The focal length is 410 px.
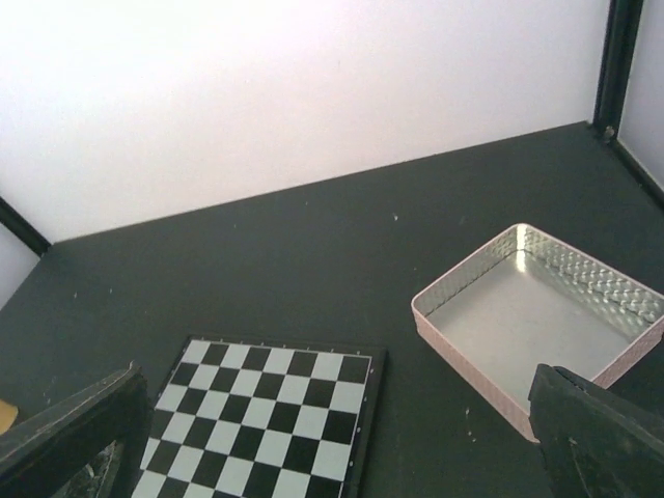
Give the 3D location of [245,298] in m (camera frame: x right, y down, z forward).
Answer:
(-0.121, 0.071, 0.597)

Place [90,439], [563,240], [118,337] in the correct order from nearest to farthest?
[90,439]
[563,240]
[118,337]

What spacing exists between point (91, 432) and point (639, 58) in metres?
0.742

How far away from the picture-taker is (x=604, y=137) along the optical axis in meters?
0.623

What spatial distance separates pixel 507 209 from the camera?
22.09 inches

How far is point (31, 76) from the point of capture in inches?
26.87

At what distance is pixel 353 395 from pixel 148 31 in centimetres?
60.7

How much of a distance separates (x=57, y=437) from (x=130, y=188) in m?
0.876

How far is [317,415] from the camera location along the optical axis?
41.6 cm

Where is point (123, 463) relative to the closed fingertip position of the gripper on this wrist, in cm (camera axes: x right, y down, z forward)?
(-4.5, 1.1, -1.1)

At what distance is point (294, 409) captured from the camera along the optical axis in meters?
0.429

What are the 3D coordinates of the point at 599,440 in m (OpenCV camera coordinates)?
(0.048, 0.033, 0.070)

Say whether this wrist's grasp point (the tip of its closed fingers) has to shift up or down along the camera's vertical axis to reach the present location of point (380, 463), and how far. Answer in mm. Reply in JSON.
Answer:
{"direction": "down", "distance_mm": 167}

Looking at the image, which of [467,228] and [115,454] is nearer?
[115,454]

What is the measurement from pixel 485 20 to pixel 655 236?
0.369 m

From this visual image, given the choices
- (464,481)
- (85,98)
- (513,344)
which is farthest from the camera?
(85,98)

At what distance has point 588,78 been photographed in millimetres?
626

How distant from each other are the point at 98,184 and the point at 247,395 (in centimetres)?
62.6

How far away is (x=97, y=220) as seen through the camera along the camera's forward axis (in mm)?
919

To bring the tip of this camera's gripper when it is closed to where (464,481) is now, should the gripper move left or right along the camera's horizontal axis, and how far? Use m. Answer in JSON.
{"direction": "right", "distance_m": 0.115}

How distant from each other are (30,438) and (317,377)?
1.326ft

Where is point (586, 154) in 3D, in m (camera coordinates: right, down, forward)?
(0.379, -0.141, 0.589)

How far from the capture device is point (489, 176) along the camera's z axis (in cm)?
62.0

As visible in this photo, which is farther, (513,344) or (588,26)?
(588,26)

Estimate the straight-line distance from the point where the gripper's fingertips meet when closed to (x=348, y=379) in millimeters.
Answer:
356

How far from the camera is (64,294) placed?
0.764 meters

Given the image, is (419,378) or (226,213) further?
(226,213)
